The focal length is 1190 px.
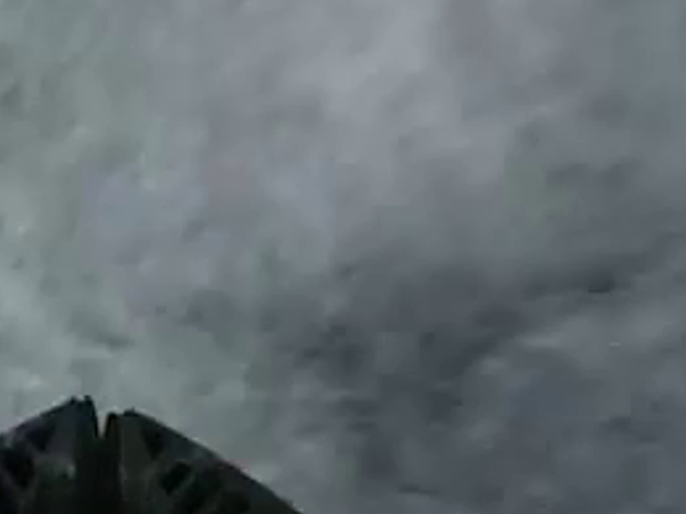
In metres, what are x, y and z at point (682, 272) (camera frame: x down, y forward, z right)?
(0.003, 0.229, 0.062)

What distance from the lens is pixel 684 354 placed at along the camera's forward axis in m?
0.230

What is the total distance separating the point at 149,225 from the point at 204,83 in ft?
0.085

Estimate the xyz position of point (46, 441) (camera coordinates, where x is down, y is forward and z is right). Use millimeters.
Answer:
(19, 120, -30)

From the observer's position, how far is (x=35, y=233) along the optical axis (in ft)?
0.630

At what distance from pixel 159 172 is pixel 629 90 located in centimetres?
8.8

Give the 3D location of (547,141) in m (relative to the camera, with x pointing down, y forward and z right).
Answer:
(-0.021, 0.220, 0.036)

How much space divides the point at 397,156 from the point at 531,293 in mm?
35

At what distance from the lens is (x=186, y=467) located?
0.118 m

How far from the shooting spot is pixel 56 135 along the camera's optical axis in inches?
7.58

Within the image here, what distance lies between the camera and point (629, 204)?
226 millimetres

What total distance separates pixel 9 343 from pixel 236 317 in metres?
0.039

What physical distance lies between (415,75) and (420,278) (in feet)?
0.118

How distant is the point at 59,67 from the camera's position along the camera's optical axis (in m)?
0.192

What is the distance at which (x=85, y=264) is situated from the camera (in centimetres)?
19.5

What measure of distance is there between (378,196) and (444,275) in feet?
0.061

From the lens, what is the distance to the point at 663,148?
228mm

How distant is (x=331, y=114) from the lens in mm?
208
